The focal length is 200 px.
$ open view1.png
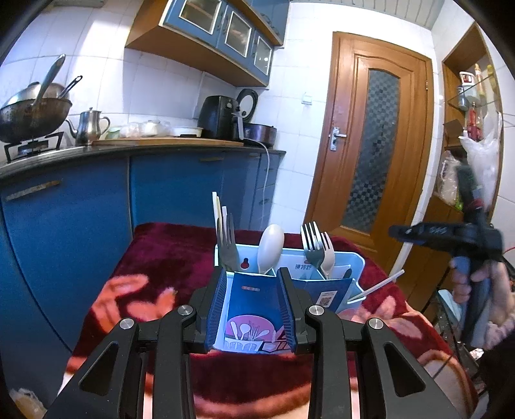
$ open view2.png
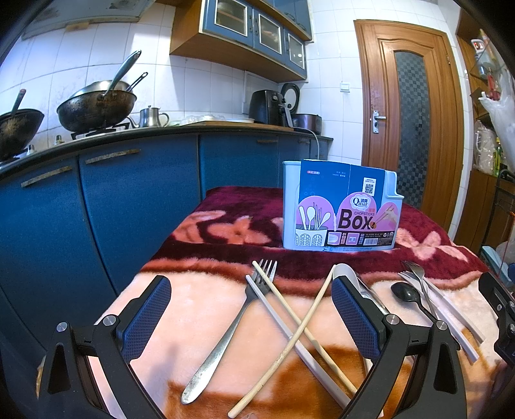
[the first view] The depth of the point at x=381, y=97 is 1.018 m.
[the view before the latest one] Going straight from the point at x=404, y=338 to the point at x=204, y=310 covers 0.337 m.
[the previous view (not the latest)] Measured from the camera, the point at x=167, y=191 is 0.613 m away.
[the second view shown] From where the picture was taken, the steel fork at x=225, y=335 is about 0.140 m away.
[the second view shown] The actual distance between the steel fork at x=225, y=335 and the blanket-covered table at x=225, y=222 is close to 0.223 m.
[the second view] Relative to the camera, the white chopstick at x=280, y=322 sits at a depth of 0.151 m.
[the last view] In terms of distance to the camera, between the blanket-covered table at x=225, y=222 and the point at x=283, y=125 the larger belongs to the point at x=283, y=125.
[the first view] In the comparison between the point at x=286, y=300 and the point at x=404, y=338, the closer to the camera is the point at x=286, y=300.
